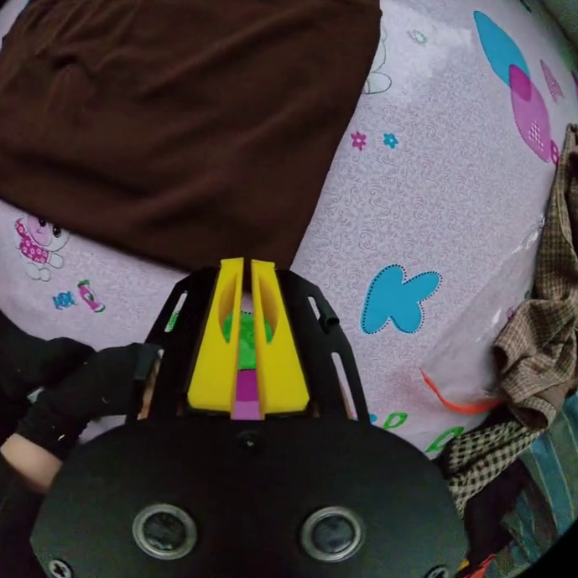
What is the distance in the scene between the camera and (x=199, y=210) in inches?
7.15

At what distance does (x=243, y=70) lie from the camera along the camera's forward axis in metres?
0.141

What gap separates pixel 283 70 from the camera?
14.4 centimetres

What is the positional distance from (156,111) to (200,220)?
110 mm

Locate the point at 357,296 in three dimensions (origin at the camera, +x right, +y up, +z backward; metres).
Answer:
(0.069, -0.008, -0.233)

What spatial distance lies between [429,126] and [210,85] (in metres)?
0.212

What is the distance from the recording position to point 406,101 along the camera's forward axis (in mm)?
166

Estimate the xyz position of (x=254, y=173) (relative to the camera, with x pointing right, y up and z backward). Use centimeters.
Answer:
(-2.7, 9.5, -17.6)

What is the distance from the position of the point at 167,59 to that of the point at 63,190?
6.71 inches

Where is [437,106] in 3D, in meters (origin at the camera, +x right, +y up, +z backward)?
(0.162, 0.175, -0.168)

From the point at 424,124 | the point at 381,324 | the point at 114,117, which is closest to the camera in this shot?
the point at 114,117

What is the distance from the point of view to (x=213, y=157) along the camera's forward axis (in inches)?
6.59

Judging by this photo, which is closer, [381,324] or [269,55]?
[269,55]

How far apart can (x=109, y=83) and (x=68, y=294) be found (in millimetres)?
240

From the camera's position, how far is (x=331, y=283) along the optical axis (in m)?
0.225

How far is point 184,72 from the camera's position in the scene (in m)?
0.131

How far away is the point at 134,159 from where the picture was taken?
15.5 cm

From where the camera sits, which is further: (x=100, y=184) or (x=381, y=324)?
(x=381, y=324)

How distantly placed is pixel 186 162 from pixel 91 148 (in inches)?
4.06

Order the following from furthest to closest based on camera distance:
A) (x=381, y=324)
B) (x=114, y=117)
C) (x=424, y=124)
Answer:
(x=381, y=324) > (x=424, y=124) > (x=114, y=117)

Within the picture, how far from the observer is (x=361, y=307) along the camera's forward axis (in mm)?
239

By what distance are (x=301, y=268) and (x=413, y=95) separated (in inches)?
8.12

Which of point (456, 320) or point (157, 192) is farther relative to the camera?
point (456, 320)
